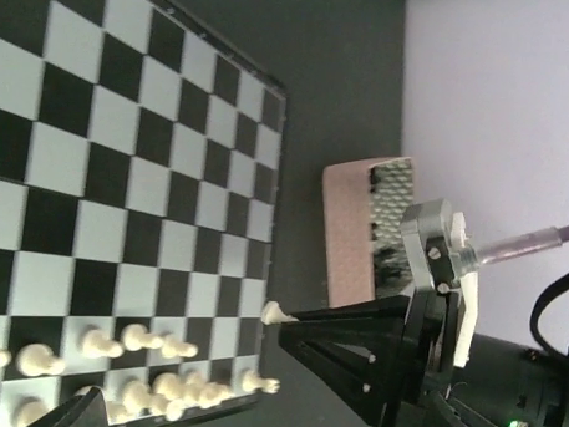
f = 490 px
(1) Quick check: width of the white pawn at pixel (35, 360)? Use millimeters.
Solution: About 15 millimeters
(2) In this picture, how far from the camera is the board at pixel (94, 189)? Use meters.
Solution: About 0.270 meters
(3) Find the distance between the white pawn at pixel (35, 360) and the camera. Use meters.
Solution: About 0.239 meters
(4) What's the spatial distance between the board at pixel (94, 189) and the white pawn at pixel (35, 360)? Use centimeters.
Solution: About 9.5 centimeters
